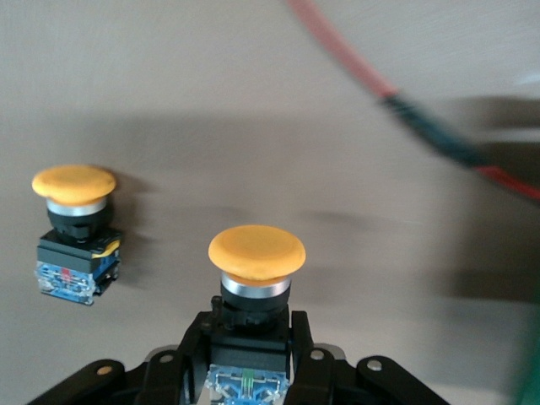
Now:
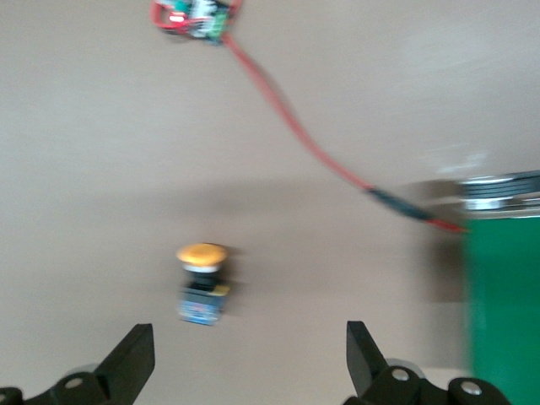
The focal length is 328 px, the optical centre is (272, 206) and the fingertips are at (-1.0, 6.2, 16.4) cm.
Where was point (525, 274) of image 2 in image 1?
out of view
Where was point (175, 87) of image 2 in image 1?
out of view
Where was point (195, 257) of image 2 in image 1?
[56, 188]
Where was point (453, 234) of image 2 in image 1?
[518, 198]
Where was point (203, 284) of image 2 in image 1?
[69, 236]
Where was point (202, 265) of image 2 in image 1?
[68, 202]
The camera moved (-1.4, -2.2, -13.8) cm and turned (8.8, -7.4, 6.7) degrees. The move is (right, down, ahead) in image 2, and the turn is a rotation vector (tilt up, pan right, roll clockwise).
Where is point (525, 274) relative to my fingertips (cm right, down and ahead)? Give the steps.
Match in image 1: out of view, so can't triangulate
Estimated depth ~ 22.3 cm
Right of the camera ~ 17.4 cm
Down from the camera ~ 4.7 cm
From the fingertips = (right, down, depth) - fingertips = (17.4, 4.7, 22.3) - (-1.0, 6.2, 16.4) = (18.4, -1.5, 5.9) cm
Would the fingertips close on that exact spot? no
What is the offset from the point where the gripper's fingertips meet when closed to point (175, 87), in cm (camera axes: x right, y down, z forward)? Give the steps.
Match in image 1: out of view, so can't triangulate
Estimated depth ~ 31.2 cm
Right of the camera = (x - centre x) * depth / focal length = (175 - 272) * 31.2 / 328 = -9.2 cm
Down from the camera = (y - centre y) * depth / focal length = (87 - 206) * 31.2 / 328 = -11.3 cm
From the fingertips = (right, down, depth) - fingertips = (-9.2, -11.3, 31.2) - (-1.0, 6.2, 16.4) = (-8.2, -17.5, 14.8) cm
Would the fingertips close on that exact spot? no
